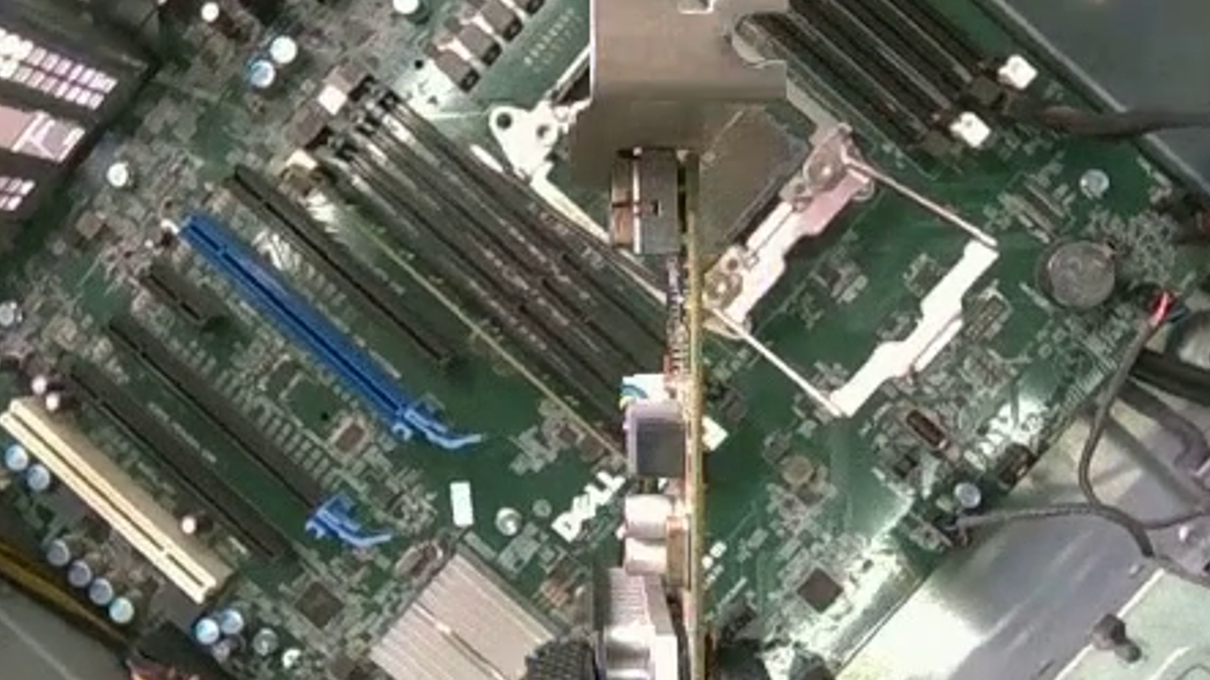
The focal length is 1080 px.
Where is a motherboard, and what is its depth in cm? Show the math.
Position in the image: (296, 380)
Edges: (195, 12), (890, 611)
Span in pixels = √((890 - 195)² + (611 - 12)²) = 918 px
True span ≈ 28.3 cm
Depth = focal length · true span / span in pixels = 1080 · 28.3 / 918 = 33.3 cm
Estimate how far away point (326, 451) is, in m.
0.342
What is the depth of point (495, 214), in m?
0.334
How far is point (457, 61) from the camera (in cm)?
32.8
